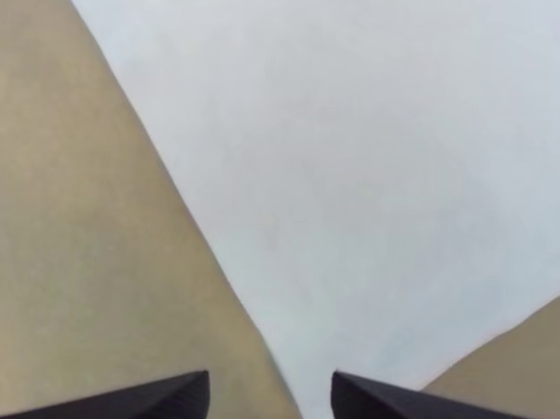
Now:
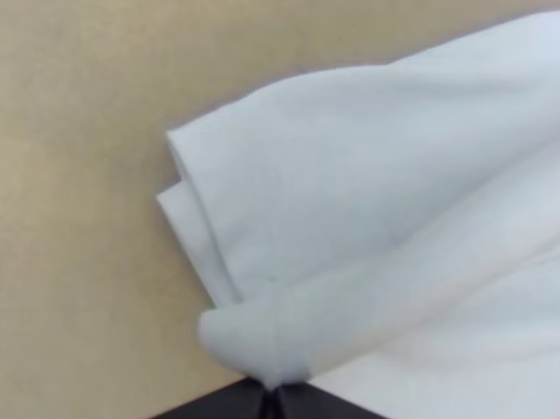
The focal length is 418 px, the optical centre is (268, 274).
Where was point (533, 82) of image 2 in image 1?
out of view
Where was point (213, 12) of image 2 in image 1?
out of view
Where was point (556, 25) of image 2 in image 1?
out of view
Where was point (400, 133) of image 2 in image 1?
out of view
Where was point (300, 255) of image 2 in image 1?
out of view
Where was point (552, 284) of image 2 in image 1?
out of view
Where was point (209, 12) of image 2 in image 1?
out of view
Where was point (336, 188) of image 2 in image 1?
out of view
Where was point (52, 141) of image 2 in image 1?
out of view
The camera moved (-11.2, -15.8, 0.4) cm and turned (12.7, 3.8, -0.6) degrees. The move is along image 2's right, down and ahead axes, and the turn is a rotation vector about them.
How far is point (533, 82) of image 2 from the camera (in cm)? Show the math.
In image 1: out of view, so can't triangulate
Estimated depth ≈ 17.7 cm
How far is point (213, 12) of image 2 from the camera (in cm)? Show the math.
In image 1: out of view, so can't triangulate
Estimated depth ≈ 15.9 cm
